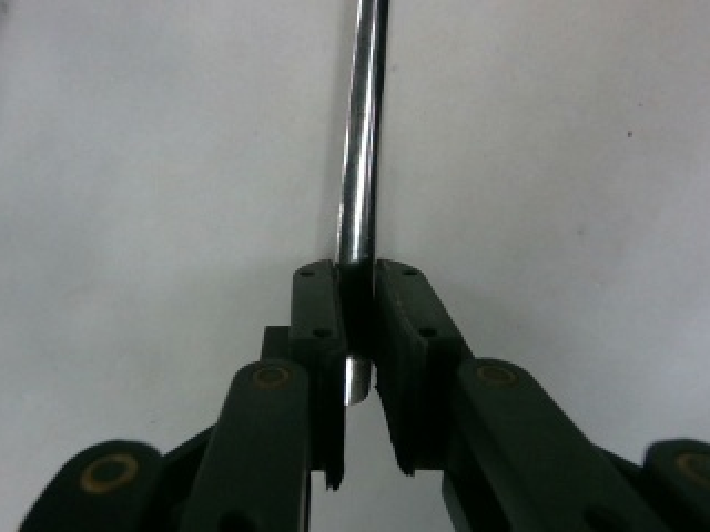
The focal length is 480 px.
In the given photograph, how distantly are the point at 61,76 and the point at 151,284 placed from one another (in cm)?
4.9

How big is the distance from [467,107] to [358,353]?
5.8 centimetres

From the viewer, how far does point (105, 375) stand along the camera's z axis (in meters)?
0.111

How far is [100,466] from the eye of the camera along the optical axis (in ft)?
0.167

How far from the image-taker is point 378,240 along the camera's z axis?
10.4cm

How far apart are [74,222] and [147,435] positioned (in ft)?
0.179

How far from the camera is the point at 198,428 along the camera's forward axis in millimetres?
116

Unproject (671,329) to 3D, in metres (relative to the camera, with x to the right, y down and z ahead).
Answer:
(0.076, 0.015, 0.122)

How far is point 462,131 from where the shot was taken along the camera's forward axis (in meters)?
0.108

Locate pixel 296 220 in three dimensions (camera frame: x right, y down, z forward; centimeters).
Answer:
(-1.3, -1.0, 10.8)

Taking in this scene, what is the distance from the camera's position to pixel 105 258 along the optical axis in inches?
4.16

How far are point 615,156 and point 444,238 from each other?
0.042 meters

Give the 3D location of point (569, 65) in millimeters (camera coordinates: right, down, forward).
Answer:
(46, -43, 107)

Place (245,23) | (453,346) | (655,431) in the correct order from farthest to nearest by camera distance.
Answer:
(655,431) → (245,23) → (453,346)

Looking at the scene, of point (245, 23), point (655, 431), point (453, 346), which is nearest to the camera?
point (453, 346)

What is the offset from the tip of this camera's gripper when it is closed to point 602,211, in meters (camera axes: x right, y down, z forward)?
(0.056, -0.020, 0.001)

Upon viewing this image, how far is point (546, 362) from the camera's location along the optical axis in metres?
0.121

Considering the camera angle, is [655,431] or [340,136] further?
[655,431]

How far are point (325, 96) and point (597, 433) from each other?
10.7 centimetres

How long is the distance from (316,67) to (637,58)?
0.069 m

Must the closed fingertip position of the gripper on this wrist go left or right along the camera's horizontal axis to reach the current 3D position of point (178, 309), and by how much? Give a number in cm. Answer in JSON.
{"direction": "left", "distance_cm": 4.1}

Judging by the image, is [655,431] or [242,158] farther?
[655,431]

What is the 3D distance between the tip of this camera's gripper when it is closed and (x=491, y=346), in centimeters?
3.5

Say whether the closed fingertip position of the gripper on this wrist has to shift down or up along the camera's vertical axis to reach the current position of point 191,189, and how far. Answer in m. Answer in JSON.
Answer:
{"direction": "up", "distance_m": 0.025}

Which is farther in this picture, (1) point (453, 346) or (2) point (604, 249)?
(2) point (604, 249)

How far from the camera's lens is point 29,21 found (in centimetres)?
9.4

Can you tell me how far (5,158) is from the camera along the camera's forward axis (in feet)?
0.325
